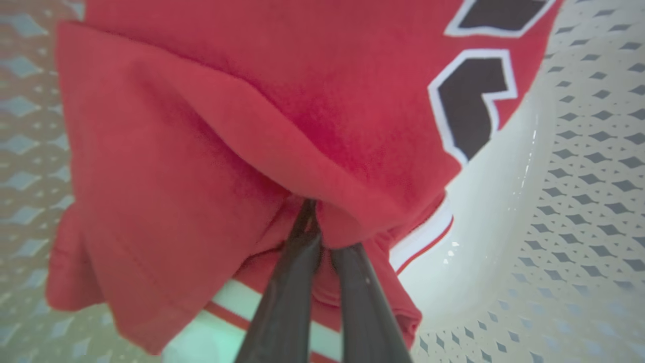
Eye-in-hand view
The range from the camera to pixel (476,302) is 163 millimetres.
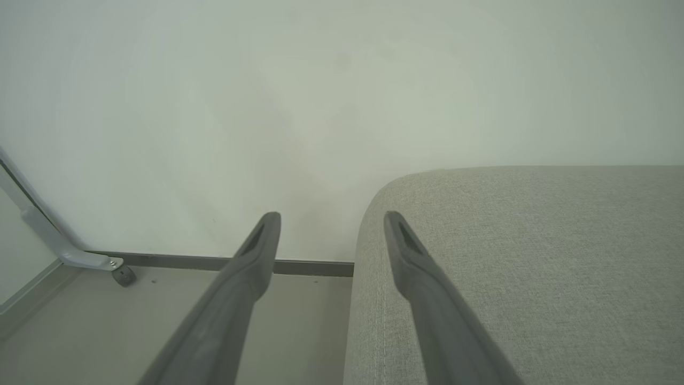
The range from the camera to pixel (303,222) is 581 millimetres.
